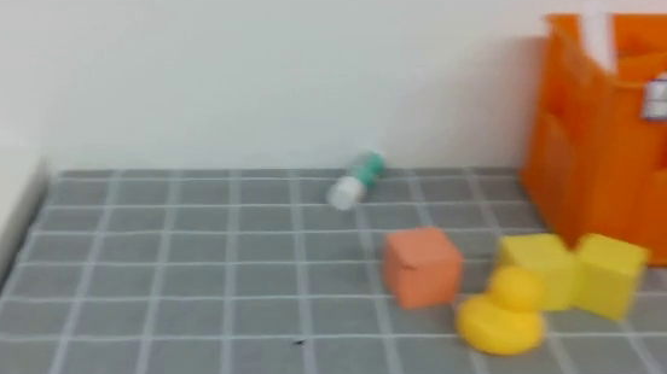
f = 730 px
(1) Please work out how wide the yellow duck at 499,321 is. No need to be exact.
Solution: roughly 0.05 meters
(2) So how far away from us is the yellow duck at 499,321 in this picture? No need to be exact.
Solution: Around 0.43 meters.
